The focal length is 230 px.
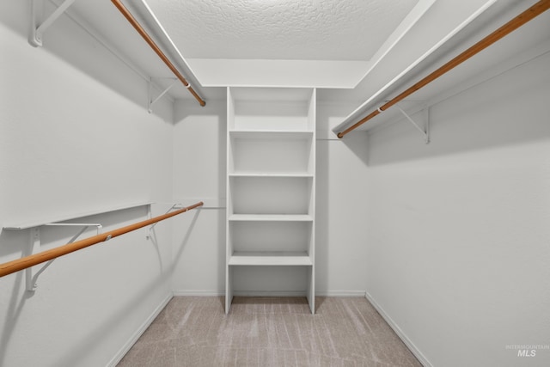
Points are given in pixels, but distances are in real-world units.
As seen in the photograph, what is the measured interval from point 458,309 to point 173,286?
237cm

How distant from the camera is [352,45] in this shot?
2.10m

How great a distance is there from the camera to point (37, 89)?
95cm

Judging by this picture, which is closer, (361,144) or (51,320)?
(51,320)

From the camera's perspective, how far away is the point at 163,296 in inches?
84.3

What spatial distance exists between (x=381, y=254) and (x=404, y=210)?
58cm

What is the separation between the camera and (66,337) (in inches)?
43.1

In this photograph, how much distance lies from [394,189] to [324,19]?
147 cm

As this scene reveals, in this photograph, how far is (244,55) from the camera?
2.28 metres

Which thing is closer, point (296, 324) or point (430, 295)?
point (430, 295)

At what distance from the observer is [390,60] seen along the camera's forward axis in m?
1.58

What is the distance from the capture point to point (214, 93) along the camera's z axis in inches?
85.1

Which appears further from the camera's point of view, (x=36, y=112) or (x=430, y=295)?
(x=430, y=295)

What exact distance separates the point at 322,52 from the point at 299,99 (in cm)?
50

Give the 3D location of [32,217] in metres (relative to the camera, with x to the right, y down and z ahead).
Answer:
(-0.99, 0.14, 0.92)

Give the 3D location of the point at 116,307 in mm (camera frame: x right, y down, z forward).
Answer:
(-1018, 794, 1455)

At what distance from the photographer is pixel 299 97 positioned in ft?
7.22

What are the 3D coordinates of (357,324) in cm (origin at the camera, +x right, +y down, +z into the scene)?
(69, 118, 191)

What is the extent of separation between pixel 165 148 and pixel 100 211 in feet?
3.46

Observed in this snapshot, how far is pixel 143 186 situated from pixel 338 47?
2111mm

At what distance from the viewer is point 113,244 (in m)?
1.42

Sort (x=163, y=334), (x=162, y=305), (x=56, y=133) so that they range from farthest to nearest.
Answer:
(x=162, y=305) → (x=163, y=334) → (x=56, y=133)

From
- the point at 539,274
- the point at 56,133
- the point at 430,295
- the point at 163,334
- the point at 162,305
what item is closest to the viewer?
the point at 539,274
